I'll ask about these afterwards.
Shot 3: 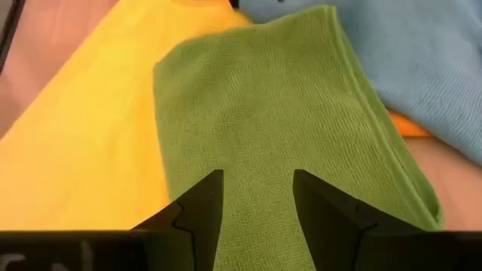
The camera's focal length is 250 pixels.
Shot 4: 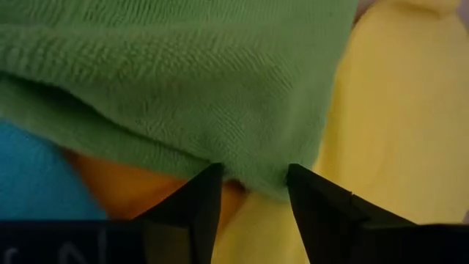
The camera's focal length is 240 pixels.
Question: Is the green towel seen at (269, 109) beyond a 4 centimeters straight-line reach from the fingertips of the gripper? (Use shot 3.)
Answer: Yes.

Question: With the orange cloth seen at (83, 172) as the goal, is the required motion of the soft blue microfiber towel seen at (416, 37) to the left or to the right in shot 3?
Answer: left

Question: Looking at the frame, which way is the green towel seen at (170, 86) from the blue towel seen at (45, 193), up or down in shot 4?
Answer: up

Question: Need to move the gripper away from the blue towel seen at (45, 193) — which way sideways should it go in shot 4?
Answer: right

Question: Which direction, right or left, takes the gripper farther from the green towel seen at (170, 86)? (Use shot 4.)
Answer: right

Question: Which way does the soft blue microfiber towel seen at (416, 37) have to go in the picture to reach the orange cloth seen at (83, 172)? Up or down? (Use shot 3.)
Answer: down

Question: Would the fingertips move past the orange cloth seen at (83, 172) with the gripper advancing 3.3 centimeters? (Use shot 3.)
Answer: No.

